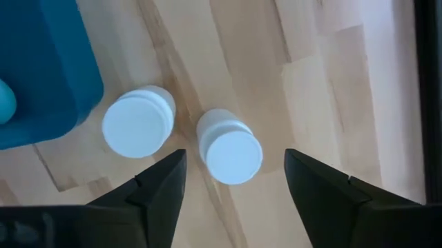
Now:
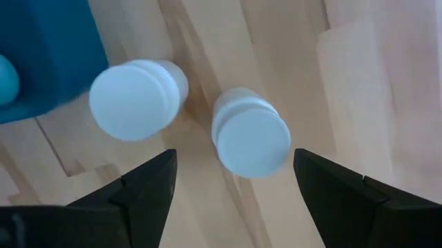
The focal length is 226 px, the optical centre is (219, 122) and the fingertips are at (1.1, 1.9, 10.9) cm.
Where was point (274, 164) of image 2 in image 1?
[250, 174]
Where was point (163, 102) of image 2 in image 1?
[164, 125]
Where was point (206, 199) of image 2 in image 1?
[190, 206]
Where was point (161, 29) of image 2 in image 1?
[152, 60]
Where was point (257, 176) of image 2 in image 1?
[237, 183]
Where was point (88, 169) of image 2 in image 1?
[80, 184]
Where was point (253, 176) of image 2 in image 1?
[235, 183]
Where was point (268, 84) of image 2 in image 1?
[243, 104]
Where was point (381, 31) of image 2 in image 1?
[329, 64]
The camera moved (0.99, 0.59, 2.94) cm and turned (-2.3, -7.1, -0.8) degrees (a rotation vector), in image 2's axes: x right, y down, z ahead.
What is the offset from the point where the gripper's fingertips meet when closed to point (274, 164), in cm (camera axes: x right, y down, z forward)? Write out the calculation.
Same point in image 1: (250, 174)
Lens distortion: small
With the camera's turn undone = (250, 174) rotated by (2.3, 7.1, 0.8) degrees = (278, 166)
Parallax in x = 278 - 274 = 4 px, too small to triangulate
Estimated depth: about 11.0 cm
Right of the camera = (x - centre x) * depth / focal length = (274 - 219) * 11.0 / 226 = 2.7 cm
Down from the camera = (y - centre y) * depth / focal length = (164 - 122) * 11.0 / 226 = 2.0 cm
Offset = (right, down, depth) - fingertips = (2.7, 2.0, 11.0) - (1.1, 1.9, 10.9) = (1.6, 0.1, 0.1) cm
If I closed now, would that point be between the fingertips? yes
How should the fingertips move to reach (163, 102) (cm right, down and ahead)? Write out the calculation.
Same point in image 1: (164, 125)
Lens distortion: small
With the camera's turn undone = (164, 125) rotated by (2.3, 7.1, 0.8) degrees = (193, 115)
Parallax in x = 193 - 163 = 30 px
Pixels from centre = 193 - 219 = -26 px
Depth = (focal length * move right - pixels from centre * move ahead) / parallax = (226 * 0.99 - (-26) * 2.94) / 30 = (223.74 - (-76.44)) / 30 = 300.18 / 30 = 10.0 cm
Right of the camera = (x - centre x) * depth / focal length = (163 - 219) * 10.0 / 226 = -2.5 cm
Down from the camera = (y - centre y) * depth / focal length = (102 - 122) * 10.0 / 226 = -0.9 cm
Offset = (right, down, depth) - fingertips = (-2.5, -0.9, 10.0) - (1.1, 1.9, 10.9) = (-3.6, -2.8, -0.9) cm
If I closed now, would that point be between the fingertips? no
